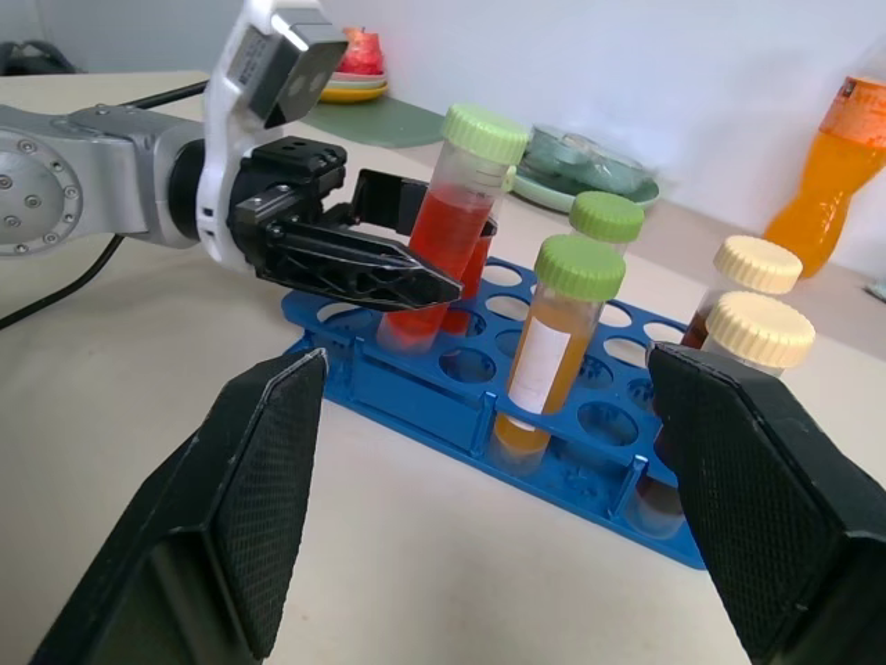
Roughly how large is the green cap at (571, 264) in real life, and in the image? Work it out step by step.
Physical size ≈ 3.2 cm
Endpoints: (539, 254), (621, 281)
Apparent size = √((621 - 539)² + (281 - 254)²) = 86 px
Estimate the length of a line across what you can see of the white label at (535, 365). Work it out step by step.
Physical size ≈ 1.6 cm
Endpoints: (519, 360), (556, 373)
Apparent size = √((556 - 519)² + (373 - 360)²) = 39 px
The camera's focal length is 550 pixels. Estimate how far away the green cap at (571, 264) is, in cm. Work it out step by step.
Distance from the camera = focal length × physical size / apparent size = 550 × 3.2 / 86 = 20.5 cm
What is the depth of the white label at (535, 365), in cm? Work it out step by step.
Distance from the camera = focal length × physical size / apparent size = 550 × 1.6 / 39 = 22.6 cm
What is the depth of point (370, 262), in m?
0.202
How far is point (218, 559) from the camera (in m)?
0.059
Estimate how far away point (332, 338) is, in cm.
25.9
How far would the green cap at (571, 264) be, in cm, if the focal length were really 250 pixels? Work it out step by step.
Distance from the camera = focal length × physical size / apparent size = 250 × 3.2 / 86 = 9.3 cm
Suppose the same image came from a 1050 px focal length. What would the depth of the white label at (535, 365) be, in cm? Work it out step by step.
Distance from the camera = focal length × physical size / apparent size = 1050 × 1.6 / 39 = 43.1 cm
